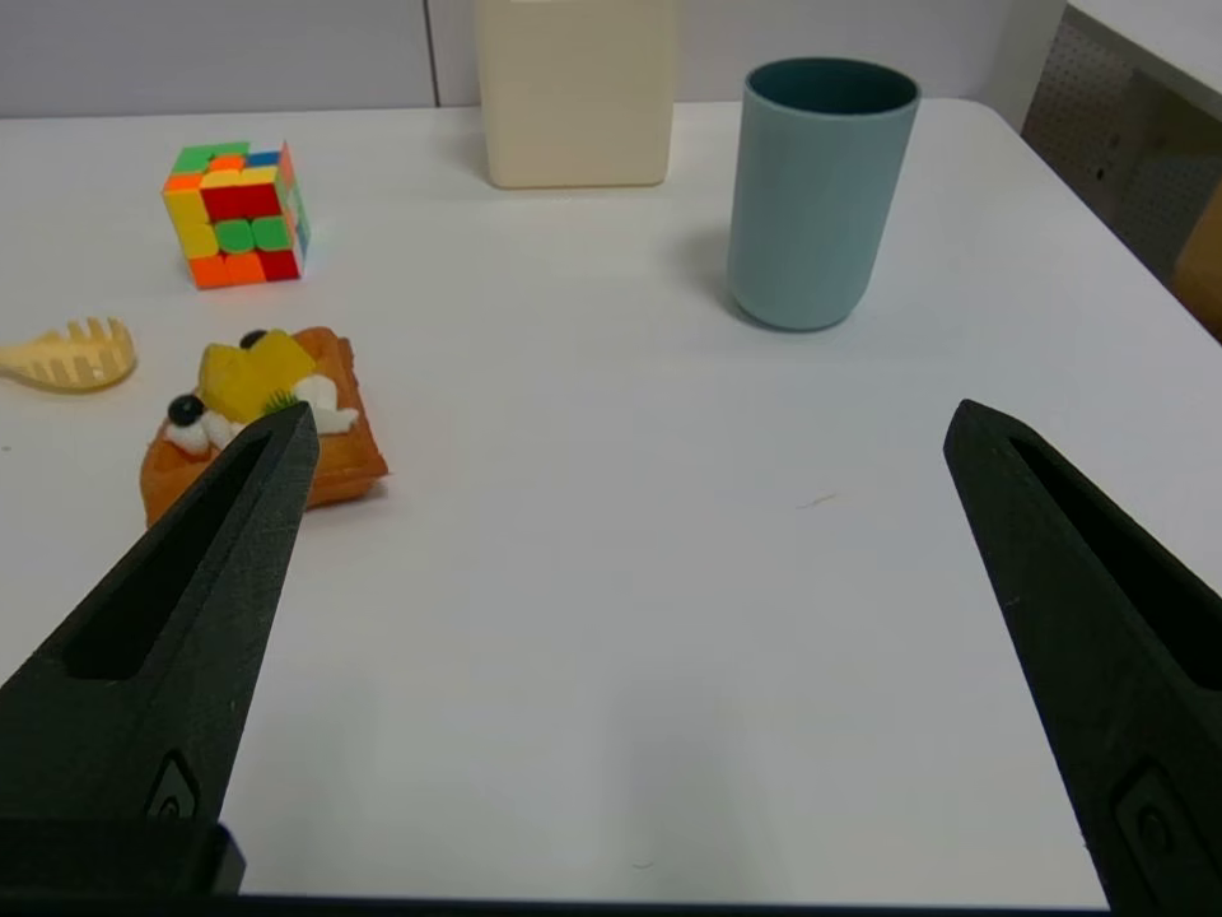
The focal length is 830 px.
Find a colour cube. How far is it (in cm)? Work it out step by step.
Pixel: (231, 192)
Opposite edges: (228, 142), (243, 283)
Span in pixels = sqrt((243 - 228)**2 + (283 - 142)**2) = 142 px
True span ~ 7.3 cm
Depth = focal length * true span / span in pixels = 830 * 7.3 / 142 = 42.7 cm
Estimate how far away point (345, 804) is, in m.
0.235
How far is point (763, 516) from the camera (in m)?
0.311
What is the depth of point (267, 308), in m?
0.426
